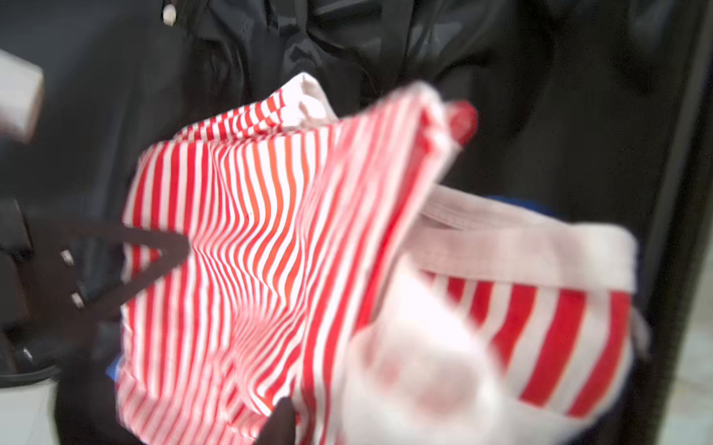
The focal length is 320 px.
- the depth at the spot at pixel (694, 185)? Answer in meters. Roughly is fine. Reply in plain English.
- In this image, the depth of the spot at pixel (694, 185) is roughly 0.07 m.
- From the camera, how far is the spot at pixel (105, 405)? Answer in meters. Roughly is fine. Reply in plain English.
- The camera sees the spot at pixel (105, 405) at a depth of 0.23 m.
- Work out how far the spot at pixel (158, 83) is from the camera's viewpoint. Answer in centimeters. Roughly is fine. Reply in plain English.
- The spot at pixel (158, 83) has a depth from the camera of 27 cm.
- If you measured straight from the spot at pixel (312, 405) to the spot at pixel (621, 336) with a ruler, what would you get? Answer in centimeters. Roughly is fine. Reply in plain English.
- Measured in 3D, the distance from the spot at pixel (312, 405) to the spot at pixel (621, 336) is 8 cm.
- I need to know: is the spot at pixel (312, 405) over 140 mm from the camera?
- No.
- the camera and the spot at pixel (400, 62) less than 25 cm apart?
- Yes.
